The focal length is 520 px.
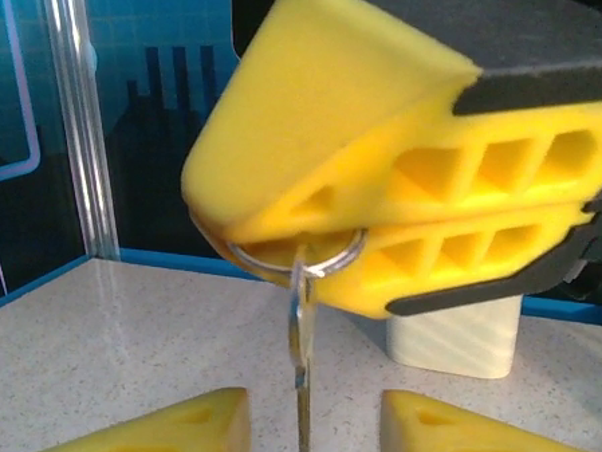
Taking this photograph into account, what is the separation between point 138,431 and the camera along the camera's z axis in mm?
74

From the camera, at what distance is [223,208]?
0.071 metres

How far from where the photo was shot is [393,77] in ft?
0.206

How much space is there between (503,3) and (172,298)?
0.621 metres

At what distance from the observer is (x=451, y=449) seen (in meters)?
0.069

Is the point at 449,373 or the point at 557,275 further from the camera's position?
the point at 449,373

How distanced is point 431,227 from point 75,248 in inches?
32.27

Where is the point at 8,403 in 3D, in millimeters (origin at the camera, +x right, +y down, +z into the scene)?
(-260, 157, 462)

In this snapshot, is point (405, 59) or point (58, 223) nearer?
point (405, 59)

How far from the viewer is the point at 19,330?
583mm

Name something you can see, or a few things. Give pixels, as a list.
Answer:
- thin metal ring (338, 259)
- key (302, 405)

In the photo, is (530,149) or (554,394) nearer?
(530,149)

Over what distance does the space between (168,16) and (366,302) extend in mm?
699

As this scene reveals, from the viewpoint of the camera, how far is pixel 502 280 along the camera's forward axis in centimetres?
9.5

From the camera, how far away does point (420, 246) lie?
8.2cm

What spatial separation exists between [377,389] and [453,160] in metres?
0.429

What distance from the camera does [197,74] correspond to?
0.707 m

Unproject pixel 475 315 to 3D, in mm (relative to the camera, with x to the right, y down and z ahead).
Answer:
(153, 79, 455)
